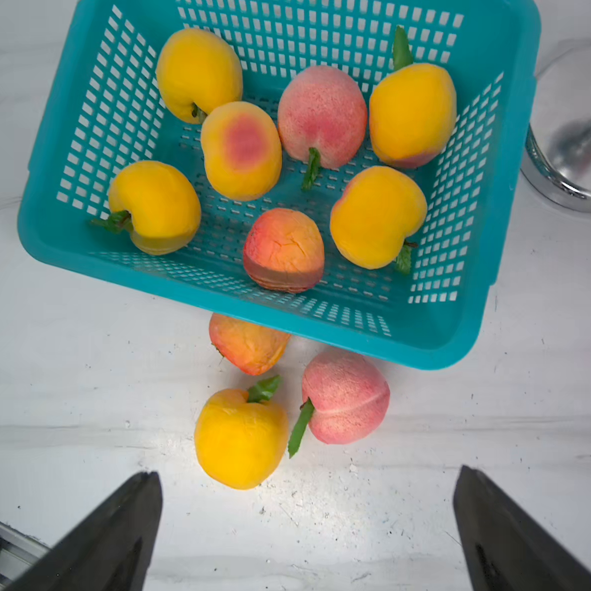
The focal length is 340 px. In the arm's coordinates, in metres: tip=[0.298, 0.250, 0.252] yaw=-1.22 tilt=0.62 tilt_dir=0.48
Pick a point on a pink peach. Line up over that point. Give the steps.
Pink peach: at (344, 398)
Where the gripper would land: (327, 404)
Error right in the image ≈ 0.013 m
Error up in the image ≈ 0.005 m
Image right, in the arm's axes = (cos(yaw), sin(yaw)) = (cos(-1.22), sin(-1.22)) = (0.344, -0.939)
Image up, in the arm's axes = (-sin(yaw), cos(yaw)) = (0.939, 0.344)
Move = error right × image right + error up × image up = 0.013 × (0.344, -0.939) + 0.005 × (0.939, 0.344) = (0.009, -0.010) m
Target = tip + move = (0.298, 0.250) + (0.009, -0.010) = (0.307, 0.240) m
Distance to move = √(0.009² + (-0.010)²) = 0.013 m
Lined up to begin with (within 0.02 m)? 0.013 < 0.02, so yes
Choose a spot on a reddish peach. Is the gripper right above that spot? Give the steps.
Reddish peach: at (249, 343)
Where the gripper would land: (327, 404)
Error right in the image ≈ -0.064 m
Error up in the image ≈ 0.044 m
Image right, in the arm's axes = (cos(yaw), sin(yaw)) = (cos(-1.22), sin(-1.22)) = (0.344, -0.939)
Image up, in the arm's axes = (-sin(yaw), cos(yaw)) = (0.939, 0.344)
Move = error right × image right + error up × image up = -0.064 × (0.344, -0.939) + 0.044 × (0.939, 0.344) = (0.019, 0.075) m
Target = tip + move = (0.298, 0.250) + (0.019, 0.075) = (0.317, 0.325) m
Distance to move = √(0.019² + 0.075²) = 0.077 m
Lined up (within 0.02 m)? 0.077 ≥ 0.02, so no
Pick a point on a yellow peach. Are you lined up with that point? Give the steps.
Yellow peach: at (242, 438)
Where the gripper would land: (327, 404)
Error right in the image ≈ -0.068 m
Error up in the image ≈ -0.026 m
Image right, in the arm's axes = (cos(yaw), sin(yaw)) = (cos(-1.22), sin(-1.22)) = (0.344, -0.939)
Image up, in the arm's axes = (-sin(yaw), cos(yaw)) = (0.939, 0.344)
Move = error right × image right + error up × image up = -0.068 × (0.344, -0.939) + (-0.026) × (0.939, 0.344) = (-0.048, 0.055) m
Target = tip + move = (0.298, 0.250) + (-0.048, 0.055) = (0.250, 0.305) m
Distance to move = √((-0.048)² + 0.055²) = 0.073 m
Lined up (within 0.02 m)? 0.073 ≥ 0.02, so no
